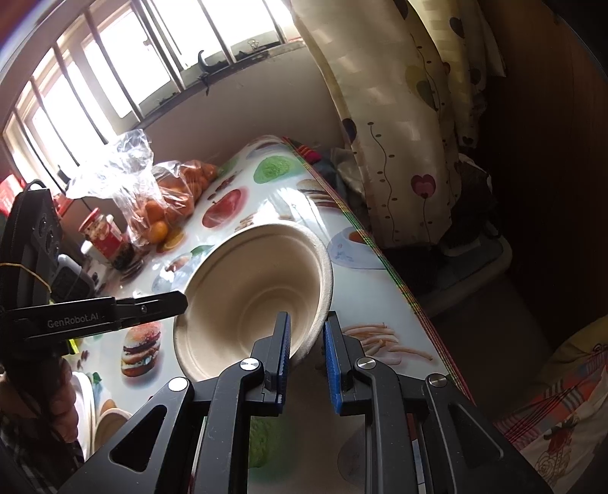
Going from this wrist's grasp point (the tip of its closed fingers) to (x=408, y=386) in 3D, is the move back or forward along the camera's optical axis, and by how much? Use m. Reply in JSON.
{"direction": "back", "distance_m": 0.061}

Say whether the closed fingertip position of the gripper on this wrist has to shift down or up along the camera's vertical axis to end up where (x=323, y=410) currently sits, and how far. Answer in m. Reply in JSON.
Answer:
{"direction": "down", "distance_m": 0.066}

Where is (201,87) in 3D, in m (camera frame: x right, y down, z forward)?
(-0.252, -0.421, 0.420)

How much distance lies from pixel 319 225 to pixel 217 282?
0.117 meters

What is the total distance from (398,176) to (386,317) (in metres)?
0.268

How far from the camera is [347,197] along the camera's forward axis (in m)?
0.520

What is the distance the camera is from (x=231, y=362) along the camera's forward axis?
154mm

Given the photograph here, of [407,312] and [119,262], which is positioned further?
[119,262]

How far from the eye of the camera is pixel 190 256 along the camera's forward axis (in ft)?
1.023

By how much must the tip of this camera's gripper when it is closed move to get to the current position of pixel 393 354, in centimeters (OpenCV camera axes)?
(5.9, 2.8, 1.1)

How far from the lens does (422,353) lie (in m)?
0.136

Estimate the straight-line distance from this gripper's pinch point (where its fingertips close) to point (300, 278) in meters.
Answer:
0.055

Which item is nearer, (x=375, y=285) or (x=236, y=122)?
(x=375, y=285)

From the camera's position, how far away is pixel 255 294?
7.70 inches

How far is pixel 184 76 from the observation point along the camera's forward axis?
1.362ft

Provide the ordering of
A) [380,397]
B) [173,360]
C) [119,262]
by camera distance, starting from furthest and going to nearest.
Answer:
[119,262] > [173,360] > [380,397]

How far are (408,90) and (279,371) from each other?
35.5 cm

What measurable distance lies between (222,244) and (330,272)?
104 mm

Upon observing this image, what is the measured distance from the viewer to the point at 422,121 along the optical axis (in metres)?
0.262

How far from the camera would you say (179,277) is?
0.960 ft

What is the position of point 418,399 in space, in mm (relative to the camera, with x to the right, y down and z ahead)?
(39, 48, 62)

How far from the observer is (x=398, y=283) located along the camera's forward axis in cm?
18.3

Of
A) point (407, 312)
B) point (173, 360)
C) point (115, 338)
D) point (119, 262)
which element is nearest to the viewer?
point (407, 312)

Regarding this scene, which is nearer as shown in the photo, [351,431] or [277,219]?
[351,431]

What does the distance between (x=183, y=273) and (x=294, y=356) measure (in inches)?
9.82

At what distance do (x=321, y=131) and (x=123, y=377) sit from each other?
0.677 metres

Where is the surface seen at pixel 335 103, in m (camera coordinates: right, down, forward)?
(0.051, -0.247, 0.311)
